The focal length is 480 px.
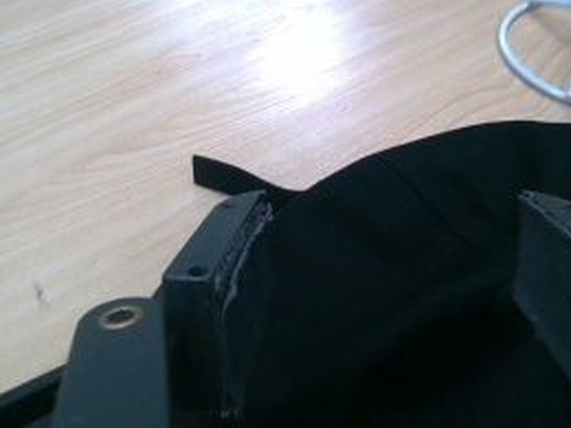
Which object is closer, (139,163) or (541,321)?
(541,321)

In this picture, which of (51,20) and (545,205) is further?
(51,20)

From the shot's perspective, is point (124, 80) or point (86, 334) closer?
point (86, 334)

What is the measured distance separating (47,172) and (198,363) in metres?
0.24

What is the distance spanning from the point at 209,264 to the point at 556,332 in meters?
0.06

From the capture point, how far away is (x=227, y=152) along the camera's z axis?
0.894 ft

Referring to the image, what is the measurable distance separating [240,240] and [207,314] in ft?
0.06

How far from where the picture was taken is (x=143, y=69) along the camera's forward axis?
12.81 inches

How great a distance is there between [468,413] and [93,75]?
297 millimetres

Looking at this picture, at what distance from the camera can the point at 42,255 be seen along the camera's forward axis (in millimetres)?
242

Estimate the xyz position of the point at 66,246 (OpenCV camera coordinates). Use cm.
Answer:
(-10.5, 1.6, 24.4)

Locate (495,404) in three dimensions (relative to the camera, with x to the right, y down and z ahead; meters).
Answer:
(0.080, 0.073, 0.175)

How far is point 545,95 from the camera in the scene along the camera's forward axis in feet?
0.91

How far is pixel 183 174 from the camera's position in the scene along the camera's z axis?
0.27 metres

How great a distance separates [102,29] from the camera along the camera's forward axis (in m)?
0.36

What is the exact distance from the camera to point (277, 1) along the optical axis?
0.37 m

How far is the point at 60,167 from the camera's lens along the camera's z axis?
0.28 meters

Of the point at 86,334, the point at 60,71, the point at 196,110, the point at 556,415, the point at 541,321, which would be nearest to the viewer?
the point at 86,334

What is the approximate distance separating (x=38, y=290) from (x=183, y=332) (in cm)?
18.5

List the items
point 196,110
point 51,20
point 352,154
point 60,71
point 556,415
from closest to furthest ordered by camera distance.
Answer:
1. point 556,415
2. point 352,154
3. point 196,110
4. point 60,71
5. point 51,20

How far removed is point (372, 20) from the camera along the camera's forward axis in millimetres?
341

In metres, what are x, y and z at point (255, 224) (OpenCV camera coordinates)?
(-0.005, 0.002, 0.094)

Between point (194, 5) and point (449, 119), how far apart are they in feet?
0.72
